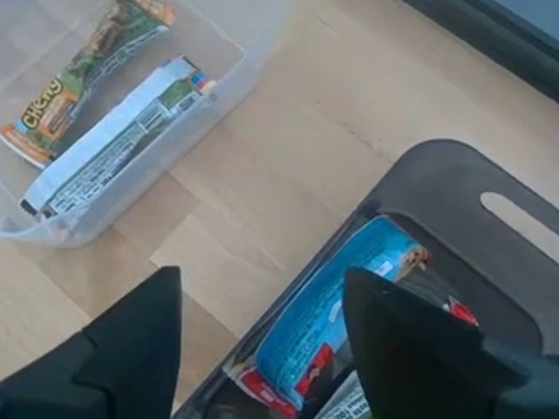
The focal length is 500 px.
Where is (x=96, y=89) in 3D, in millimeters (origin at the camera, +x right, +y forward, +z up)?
(-112, 290, 74)

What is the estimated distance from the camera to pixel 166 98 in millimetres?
283

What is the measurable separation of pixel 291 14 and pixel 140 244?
0.606ft

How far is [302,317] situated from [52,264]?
15.0 centimetres

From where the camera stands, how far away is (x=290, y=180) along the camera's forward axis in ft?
1.009

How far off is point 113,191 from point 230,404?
135mm

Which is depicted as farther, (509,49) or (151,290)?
(509,49)

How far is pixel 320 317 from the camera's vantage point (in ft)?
0.833

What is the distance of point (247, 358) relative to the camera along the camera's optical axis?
262mm

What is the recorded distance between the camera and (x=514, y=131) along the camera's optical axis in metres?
0.331

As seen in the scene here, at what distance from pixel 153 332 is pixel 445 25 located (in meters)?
0.328

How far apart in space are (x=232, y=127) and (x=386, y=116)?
0.097 m

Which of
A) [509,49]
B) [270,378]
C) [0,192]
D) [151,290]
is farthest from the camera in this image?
[509,49]

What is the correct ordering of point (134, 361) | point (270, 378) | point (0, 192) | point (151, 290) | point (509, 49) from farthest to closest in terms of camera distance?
point (509, 49) → point (0, 192) → point (270, 378) → point (151, 290) → point (134, 361)

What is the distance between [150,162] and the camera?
0.283 metres

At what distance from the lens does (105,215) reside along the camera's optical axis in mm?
281

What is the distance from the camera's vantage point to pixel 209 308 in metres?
0.281

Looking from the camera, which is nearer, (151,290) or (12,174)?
(151,290)

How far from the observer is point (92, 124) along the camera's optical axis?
301mm

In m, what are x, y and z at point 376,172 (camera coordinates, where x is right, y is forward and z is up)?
(0.058, 0.315, 0.022)

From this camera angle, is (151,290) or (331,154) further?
(331,154)

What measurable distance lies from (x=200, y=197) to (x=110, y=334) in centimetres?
23.1

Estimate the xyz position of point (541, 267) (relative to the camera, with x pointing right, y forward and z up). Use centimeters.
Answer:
(12.9, 26.6, -2.9)
